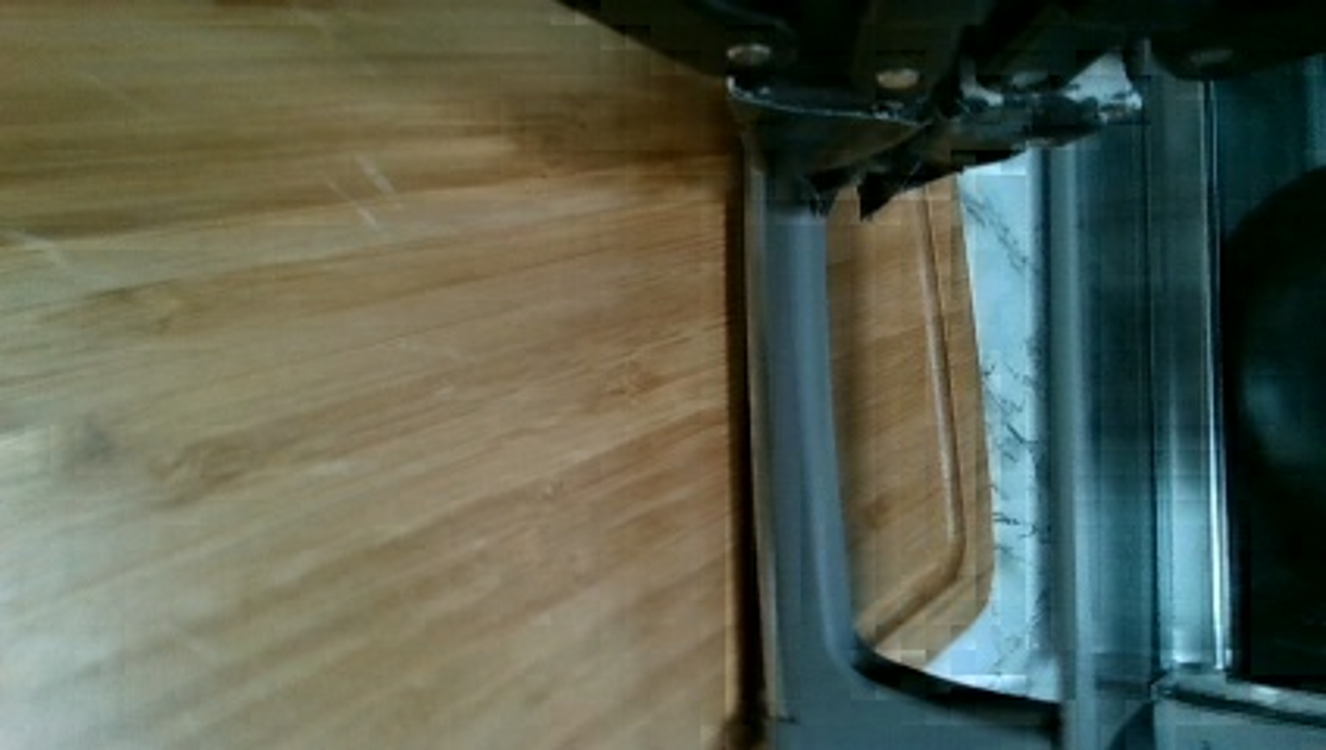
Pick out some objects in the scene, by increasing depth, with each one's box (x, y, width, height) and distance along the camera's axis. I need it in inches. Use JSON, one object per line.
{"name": "wooden cutting board", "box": [0, 0, 744, 750], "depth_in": 5.8}
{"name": "wooden cutting board", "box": [829, 181, 165, 485], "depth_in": 9.8}

